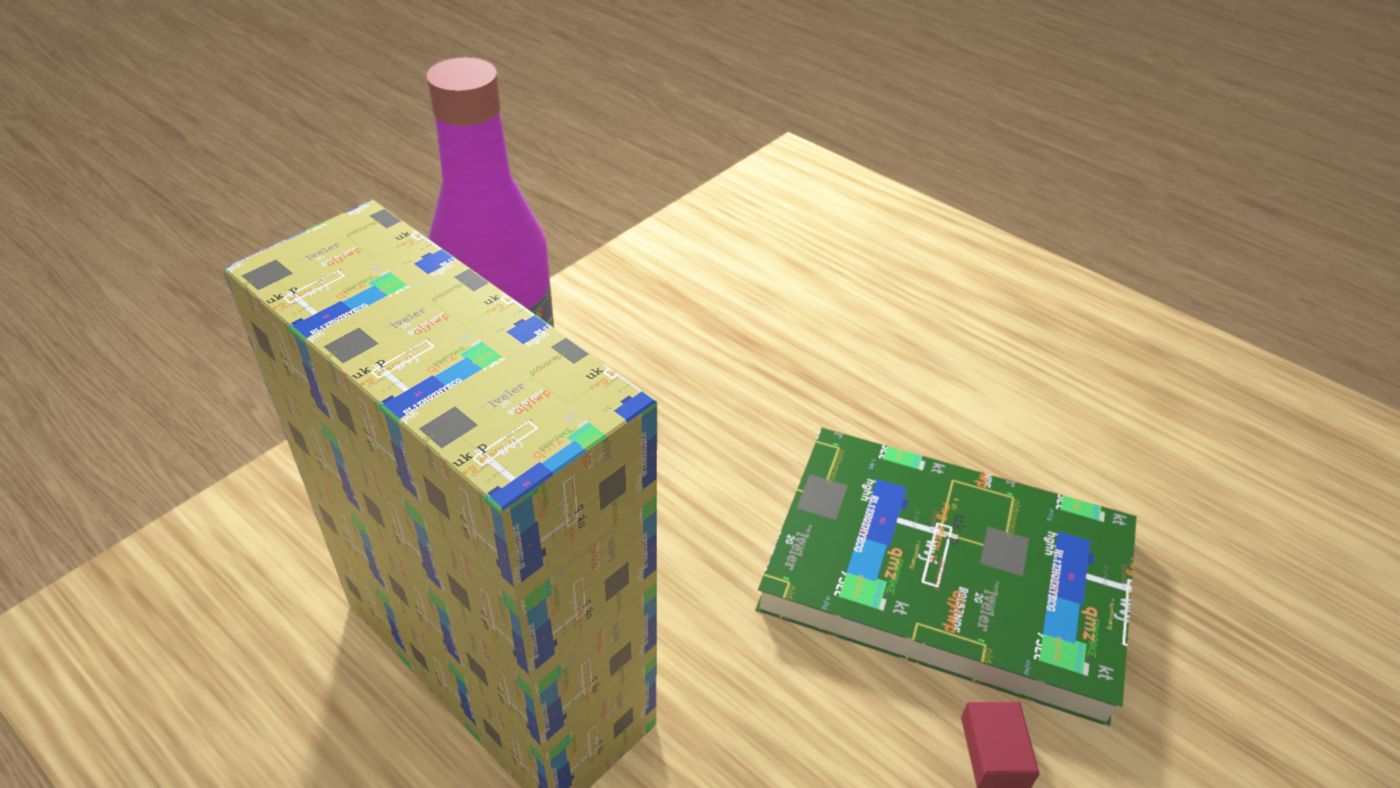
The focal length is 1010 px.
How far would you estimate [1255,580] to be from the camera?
54.7cm

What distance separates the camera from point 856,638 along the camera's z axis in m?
0.510

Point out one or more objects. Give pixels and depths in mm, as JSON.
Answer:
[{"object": "book", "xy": [958, 573], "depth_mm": 520}]

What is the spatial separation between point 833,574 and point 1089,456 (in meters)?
0.196

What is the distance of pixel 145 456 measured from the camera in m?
1.616

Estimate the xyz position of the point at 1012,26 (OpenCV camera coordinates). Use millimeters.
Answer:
(877, -1032, 2839)

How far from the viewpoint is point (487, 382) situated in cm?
32.7

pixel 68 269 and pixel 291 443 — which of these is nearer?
pixel 291 443

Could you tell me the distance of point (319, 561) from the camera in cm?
53.6

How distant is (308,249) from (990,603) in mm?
357

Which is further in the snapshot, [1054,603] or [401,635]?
[1054,603]

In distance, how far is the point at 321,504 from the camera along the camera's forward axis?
0.445m

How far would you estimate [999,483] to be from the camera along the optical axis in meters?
0.565

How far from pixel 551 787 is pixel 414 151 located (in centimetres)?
207.5

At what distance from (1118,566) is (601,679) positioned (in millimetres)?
287

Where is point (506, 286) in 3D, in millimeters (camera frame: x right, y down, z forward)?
(-94, -52, 494)

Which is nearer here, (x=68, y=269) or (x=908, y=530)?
(x=908, y=530)

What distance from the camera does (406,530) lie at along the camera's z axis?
1.216 feet
